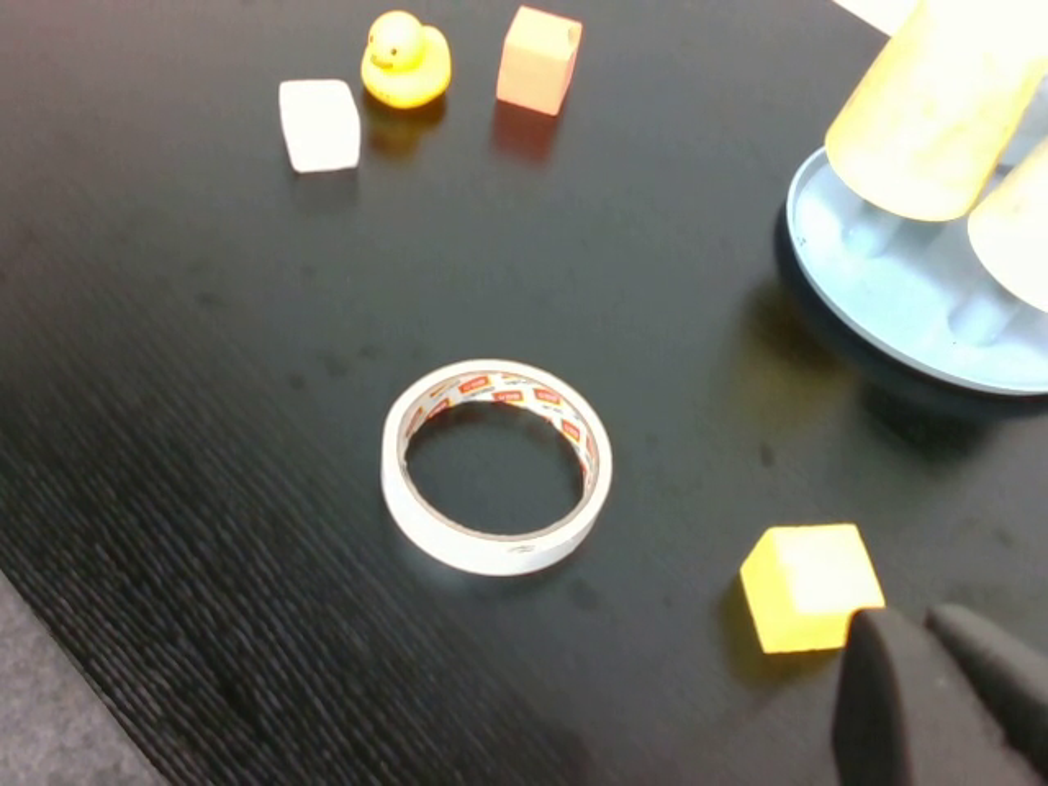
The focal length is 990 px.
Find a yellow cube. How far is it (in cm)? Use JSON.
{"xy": [809, 587], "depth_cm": 34.3}
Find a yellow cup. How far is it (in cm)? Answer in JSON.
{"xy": [1019, 243], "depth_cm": 40.6}
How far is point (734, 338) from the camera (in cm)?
44.8
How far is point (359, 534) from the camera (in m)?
0.36
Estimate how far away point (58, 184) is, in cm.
43.3
